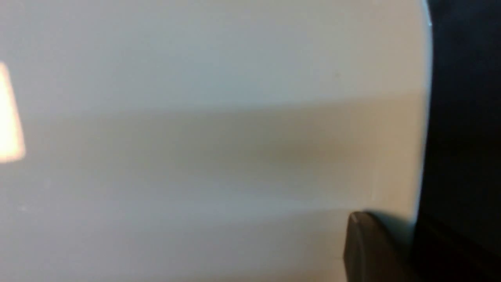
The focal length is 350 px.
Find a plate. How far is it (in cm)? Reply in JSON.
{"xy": [195, 137], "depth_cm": 12.0}
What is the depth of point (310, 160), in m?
0.120
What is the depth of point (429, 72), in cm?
11.3
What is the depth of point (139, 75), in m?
0.117
